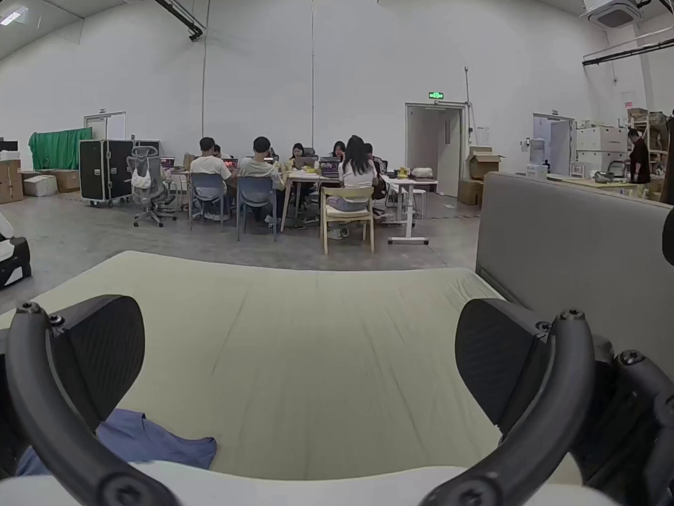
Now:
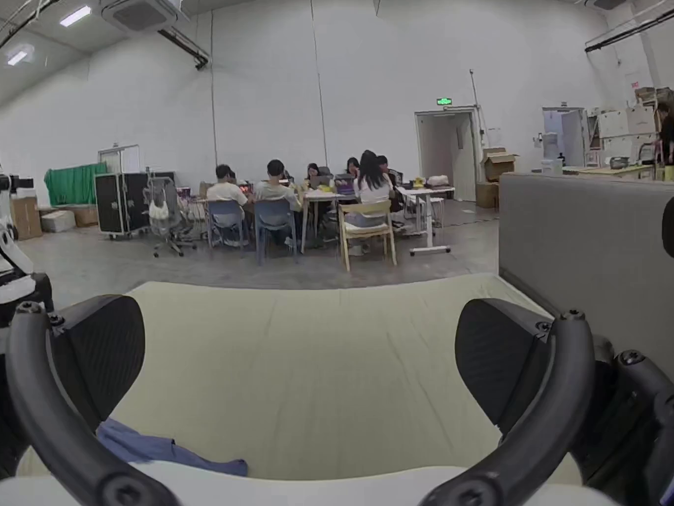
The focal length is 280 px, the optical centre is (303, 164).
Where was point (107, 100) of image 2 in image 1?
[97, 65]
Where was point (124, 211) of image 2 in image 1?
[106, 178]
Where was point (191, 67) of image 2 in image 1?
[185, 37]
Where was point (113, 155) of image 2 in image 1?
[99, 121]
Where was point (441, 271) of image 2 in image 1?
[418, 261]
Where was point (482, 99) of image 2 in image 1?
[473, 98]
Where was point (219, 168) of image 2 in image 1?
[204, 141]
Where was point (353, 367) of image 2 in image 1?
[326, 351]
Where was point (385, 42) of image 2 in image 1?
[383, 30]
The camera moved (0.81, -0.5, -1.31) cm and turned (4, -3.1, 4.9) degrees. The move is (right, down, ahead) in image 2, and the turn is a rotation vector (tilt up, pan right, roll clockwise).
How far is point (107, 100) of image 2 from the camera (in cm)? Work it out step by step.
Match in image 1: (97, 65)
Lens distortion: too large to triangulate
Estimated depth ~ 694.9 cm
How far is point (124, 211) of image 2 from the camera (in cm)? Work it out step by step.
Match in image 1: (106, 178)
Lens distortion: too large to triangulate
Estimated depth ~ 459.7 cm
